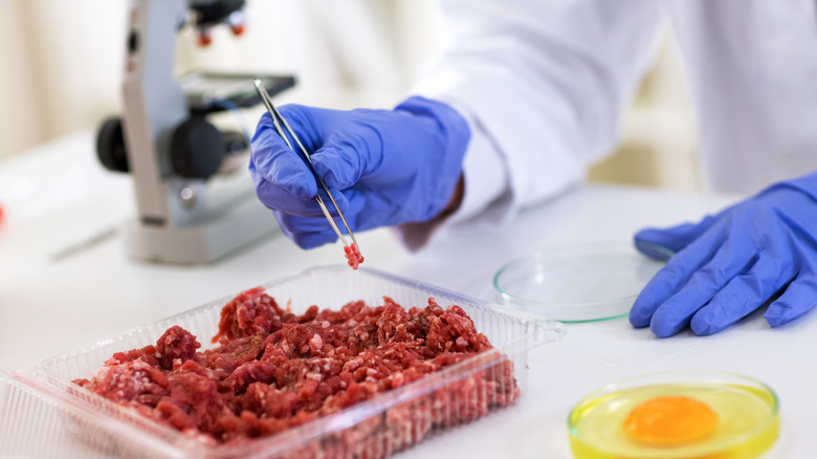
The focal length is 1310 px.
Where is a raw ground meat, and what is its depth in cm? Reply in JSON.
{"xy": [310, 372], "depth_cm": 60.3}
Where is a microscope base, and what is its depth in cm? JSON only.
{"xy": [201, 236], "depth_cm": 86.1}
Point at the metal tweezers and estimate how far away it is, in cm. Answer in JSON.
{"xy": [309, 164], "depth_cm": 69.1}
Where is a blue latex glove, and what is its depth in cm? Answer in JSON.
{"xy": [360, 167], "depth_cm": 70.7}
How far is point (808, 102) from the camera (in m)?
0.886
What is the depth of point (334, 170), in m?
0.679
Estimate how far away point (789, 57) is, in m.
0.884
